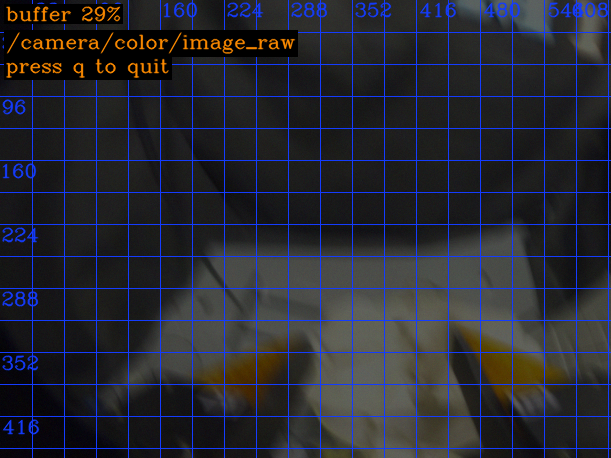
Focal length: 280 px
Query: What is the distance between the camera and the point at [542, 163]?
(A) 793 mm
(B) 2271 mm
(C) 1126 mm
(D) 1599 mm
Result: A
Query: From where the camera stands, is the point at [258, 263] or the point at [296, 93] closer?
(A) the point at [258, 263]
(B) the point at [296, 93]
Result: B
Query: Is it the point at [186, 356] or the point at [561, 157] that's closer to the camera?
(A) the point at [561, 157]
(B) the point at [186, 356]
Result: A
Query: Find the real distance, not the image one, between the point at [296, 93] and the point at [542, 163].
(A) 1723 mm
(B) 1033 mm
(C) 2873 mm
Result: B
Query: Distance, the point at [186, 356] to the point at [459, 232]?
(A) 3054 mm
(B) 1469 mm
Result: B
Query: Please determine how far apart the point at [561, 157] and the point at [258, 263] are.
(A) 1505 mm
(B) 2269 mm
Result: A
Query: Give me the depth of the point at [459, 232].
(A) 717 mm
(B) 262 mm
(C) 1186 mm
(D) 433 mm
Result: C
